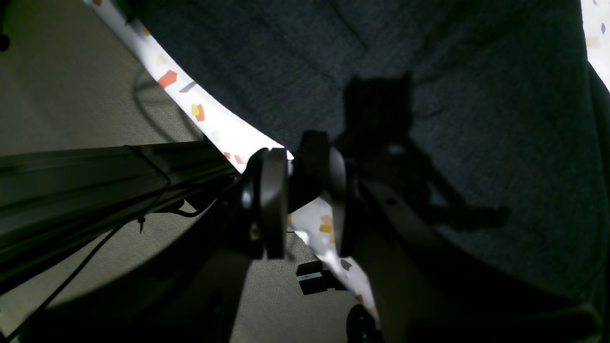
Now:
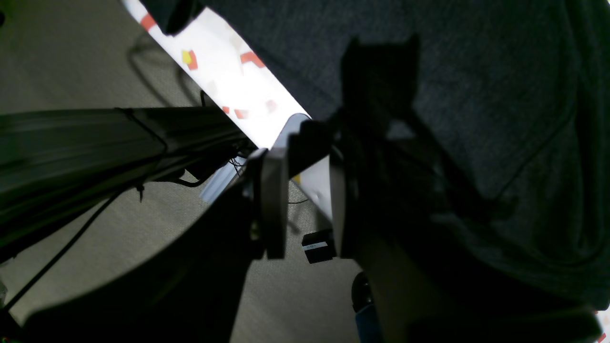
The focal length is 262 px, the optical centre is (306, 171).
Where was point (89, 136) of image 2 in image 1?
[97, 173]
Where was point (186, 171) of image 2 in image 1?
[185, 202]
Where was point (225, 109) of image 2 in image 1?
[226, 155]
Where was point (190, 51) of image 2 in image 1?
[199, 105]
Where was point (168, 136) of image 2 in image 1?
[171, 170]
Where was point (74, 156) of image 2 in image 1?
[81, 194]
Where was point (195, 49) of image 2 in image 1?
[203, 103]
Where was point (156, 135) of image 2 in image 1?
[158, 170]
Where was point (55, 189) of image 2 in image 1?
[61, 226]
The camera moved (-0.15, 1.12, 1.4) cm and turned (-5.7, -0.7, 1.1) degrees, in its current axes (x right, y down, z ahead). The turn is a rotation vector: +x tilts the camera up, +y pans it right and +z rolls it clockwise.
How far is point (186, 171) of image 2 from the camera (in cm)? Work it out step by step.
Same point in image 1: (185, 202)
Lens distortion: small
With the camera's turn undone = (185, 202) rotated by (5.7, 0.7, -1.1) degrees = (190, 178)
Shift in y = 178 - 171 = 7 px, too small to triangulate
Depth ≈ 35.8 cm
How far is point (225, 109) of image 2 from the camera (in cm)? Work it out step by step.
Same point in image 1: (226, 155)
Lens distortion: small
With the camera's turn undone = (226, 155) rotated by (5.7, 0.7, -1.1) degrees = (228, 130)
Shift in y = 130 - 109 = 21 px
Pixels from centre = 130 - 171 = -41 px
Depth = (focal length × move down - pixels from centre × move ahead) / shift = (262 × 1.12 - (-41) × 1.4) / 21 = (293.44 - (-57.4)) / 21 = 350.84 / 21 = 16.7 cm
